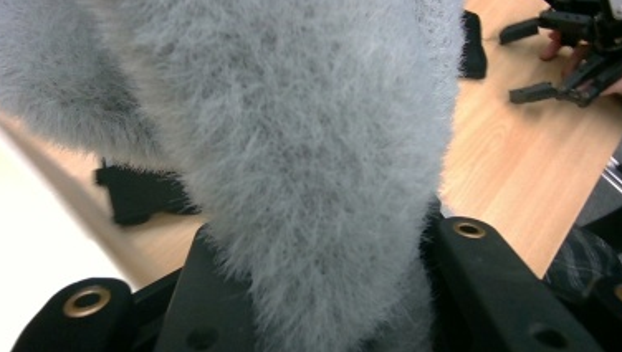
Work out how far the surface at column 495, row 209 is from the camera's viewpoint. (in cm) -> Its depth is about 36.6 cm.
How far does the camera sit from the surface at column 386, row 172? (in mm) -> 67 mm from the camera.
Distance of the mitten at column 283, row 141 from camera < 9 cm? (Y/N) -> Y
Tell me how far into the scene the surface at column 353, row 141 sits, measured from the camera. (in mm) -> Maybe 64 mm.
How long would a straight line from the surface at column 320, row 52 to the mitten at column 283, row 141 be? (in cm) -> Best guess: 1.6 cm.
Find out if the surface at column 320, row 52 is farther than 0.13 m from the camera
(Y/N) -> N
